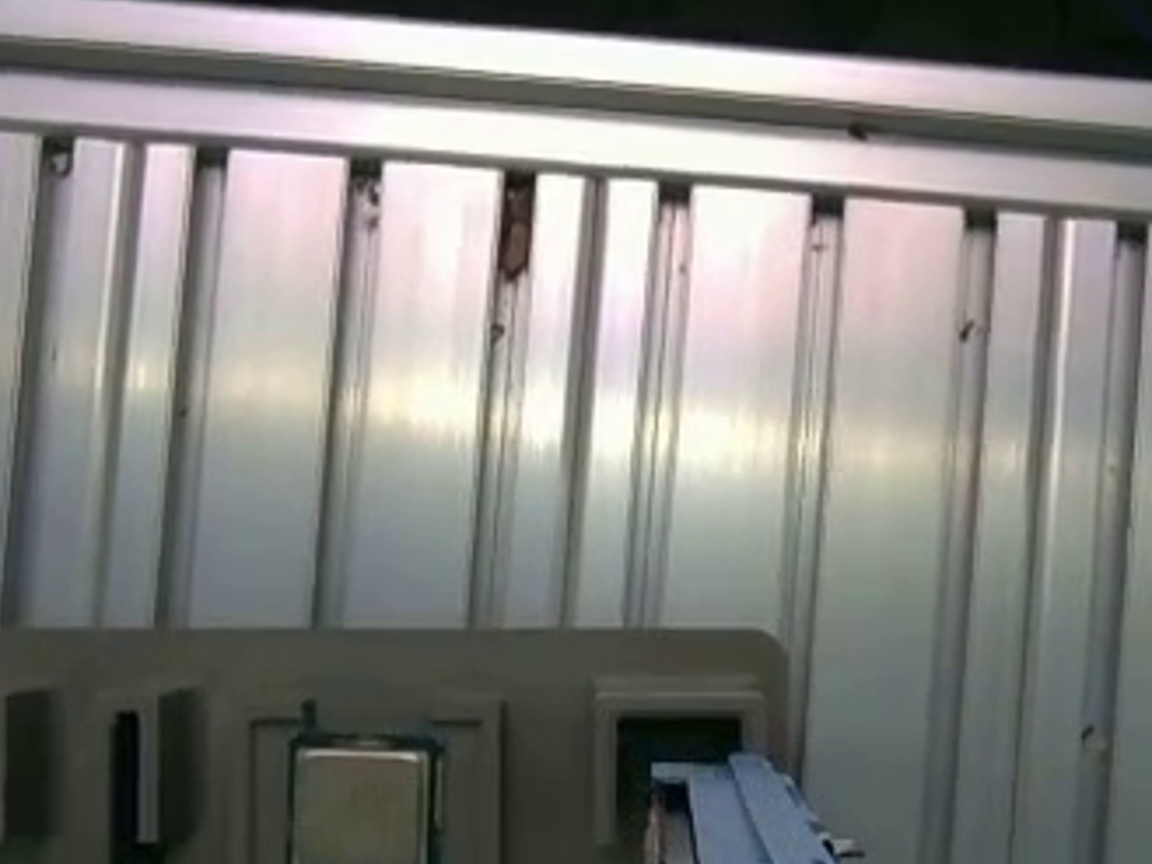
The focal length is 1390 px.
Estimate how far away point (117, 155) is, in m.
0.36
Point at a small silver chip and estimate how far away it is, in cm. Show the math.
Position in the image: (355, 799)
Edge pixels: (292, 813), (428, 813)
Size in pixels = 428 − 292 = 136 px
Physical size ≈ 3.2 cm
Depth = focal length × physical size ÷ size in pixels = 1390 × 3.2 ÷ 136 = 32.7 cm
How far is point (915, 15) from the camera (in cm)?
120.6
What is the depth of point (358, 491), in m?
0.36
